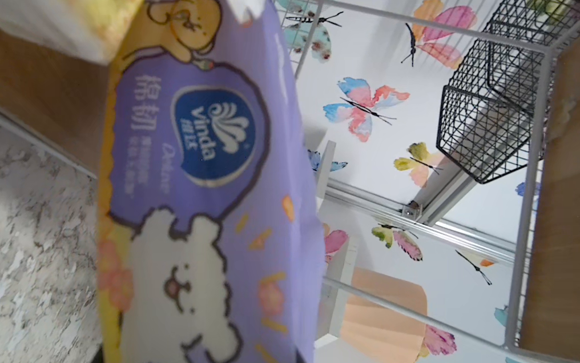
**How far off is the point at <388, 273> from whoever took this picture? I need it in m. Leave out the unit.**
0.882

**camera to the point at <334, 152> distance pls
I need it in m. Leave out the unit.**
0.843

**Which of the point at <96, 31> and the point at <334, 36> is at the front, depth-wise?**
point at <96, 31>

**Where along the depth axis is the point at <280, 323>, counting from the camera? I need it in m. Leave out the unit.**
0.068

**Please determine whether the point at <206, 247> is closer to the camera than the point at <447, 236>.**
Yes.

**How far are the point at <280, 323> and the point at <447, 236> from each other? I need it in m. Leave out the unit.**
0.908

